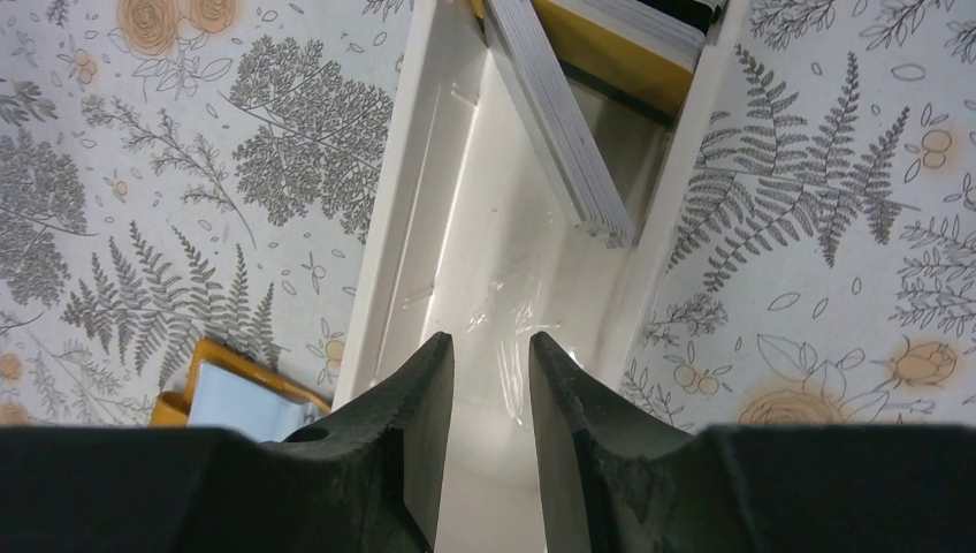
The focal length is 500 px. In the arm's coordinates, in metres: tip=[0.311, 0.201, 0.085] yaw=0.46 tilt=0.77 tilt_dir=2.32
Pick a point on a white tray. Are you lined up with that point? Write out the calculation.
White tray: at (482, 271)
Where the gripper would land, going straight down: (537, 299)
Gap right in the image ~ -0.026 m
Gap up in the image ~ 0.012 m
Image right, in the arm's axes = (cos(yaw), sin(yaw)) = (cos(0.46), sin(0.46)) = (0.896, 0.444)
Image up, in the arm's axes = (-sin(yaw), cos(yaw)) = (-0.444, 0.896)
Move = gap right * image right + gap up * image up = -0.026 * (0.896, 0.444) + 0.012 * (-0.444, 0.896) = (-0.029, -0.001) m
New position = tip + move = (0.311, 0.201) + (-0.029, -0.001) = (0.282, 0.200) m
Length of the move = sqrt((-0.029)**2 + (-0.001)**2) = 0.029 m
Lined up (within 0.02 m)? 0.029 >= 0.02, so no
